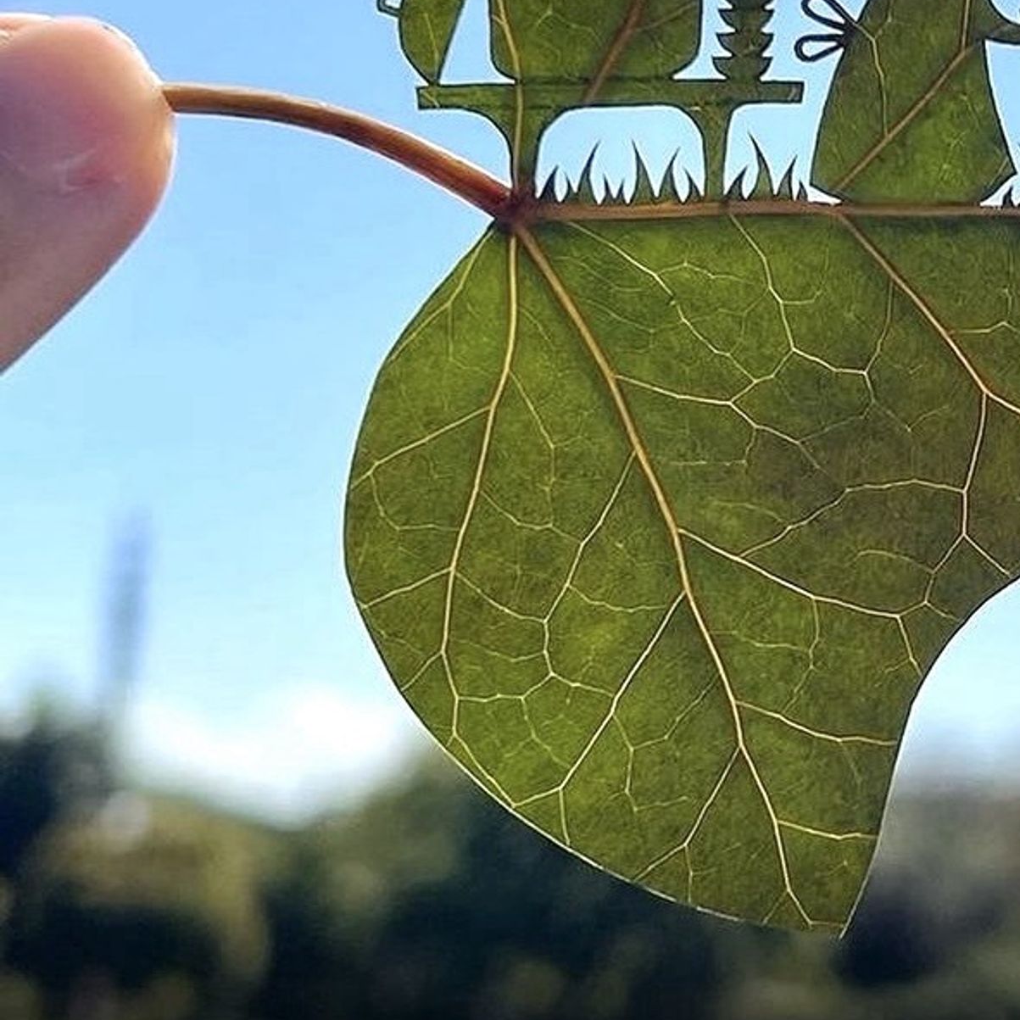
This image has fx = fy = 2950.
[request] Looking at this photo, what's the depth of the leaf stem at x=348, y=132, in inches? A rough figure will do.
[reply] 7 in
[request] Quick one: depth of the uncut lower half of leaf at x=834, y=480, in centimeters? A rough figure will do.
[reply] 18 cm
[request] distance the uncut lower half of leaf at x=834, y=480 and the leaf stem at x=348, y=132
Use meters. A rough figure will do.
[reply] 0.04 m
